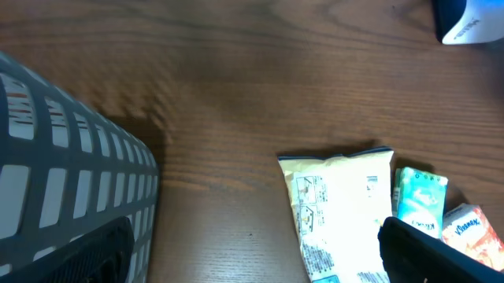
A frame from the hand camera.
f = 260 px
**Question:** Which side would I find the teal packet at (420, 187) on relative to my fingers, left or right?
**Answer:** right

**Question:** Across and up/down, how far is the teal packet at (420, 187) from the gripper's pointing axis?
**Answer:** right by 195 mm, down by 105 mm

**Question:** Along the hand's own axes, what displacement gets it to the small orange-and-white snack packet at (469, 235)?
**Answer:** right by 248 mm, down by 152 mm, forward by 143 mm

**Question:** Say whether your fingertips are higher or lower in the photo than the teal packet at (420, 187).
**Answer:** lower

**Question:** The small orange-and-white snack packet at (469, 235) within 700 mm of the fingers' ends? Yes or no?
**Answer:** yes

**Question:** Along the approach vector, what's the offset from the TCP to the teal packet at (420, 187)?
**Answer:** 172 mm

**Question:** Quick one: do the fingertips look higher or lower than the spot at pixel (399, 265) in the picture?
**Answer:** higher

